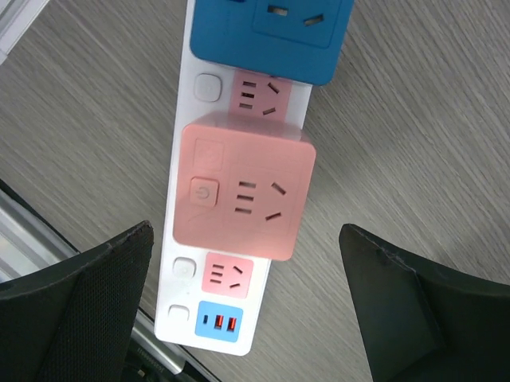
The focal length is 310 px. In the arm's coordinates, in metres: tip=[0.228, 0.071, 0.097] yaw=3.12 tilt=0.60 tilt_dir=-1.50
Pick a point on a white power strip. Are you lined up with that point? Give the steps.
White power strip: at (205, 81)
Where the gripper would land, going straight down: (248, 231)
Offset right in the picture ≈ -0.029 m
Offset up in the picture ≈ 0.071 m
Picture right, in the arm's axes = (cos(yaw), sin(yaw)) = (cos(3.12), sin(3.12)) = (-1.000, 0.022)
Picture up, in the arm's axes = (-sin(yaw), cos(yaw)) = (-0.022, -1.000)
Move = offset right × picture right + offset up × picture up = -0.029 × (-1.000, 0.022) + 0.071 × (-0.022, -1.000) = (0.027, -0.072) m
New position = tip + move = (0.228, 0.071) + (0.027, -0.072) = (0.255, -0.001) m
Distance to move = √(0.027² + (-0.072)²) = 0.077 m
Lined up (within 0.02 m)? 0.077 ≥ 0.02, so no
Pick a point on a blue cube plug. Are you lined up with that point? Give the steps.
Blue cube plug: at (288, 39)
Where the gripper would land, going straight down: (248, 231)
Offset right in the picture ≈ 0.016 m
Offset up in the picture ≈ 0.082 m
Picture right, in the arm's axes = (cos(yaw), sin(yaw)) = (cos(3.12), sin(3.12)) = (-1.000, 0.022)
Picture up, in the arm's axes = (-sin(yaw), cos(yaw)) = (-0.022, -1.000)
Move = offset right × picture right + offset up × picture up = 0.016 × (-1.000, 0.022) + 0.082 × (-0.022, -1.000) = (-0.018, -0.082) m
New position = tip + move = (0.228, 0.071) + (-0.018, -0.082) = (0.210, -0.011) m
Distance to move = √((-0.018)² + (-0.082)²) = 0.084 m
Lined up (within 0.02 m)? 0.084 ≥ 0.02, so no
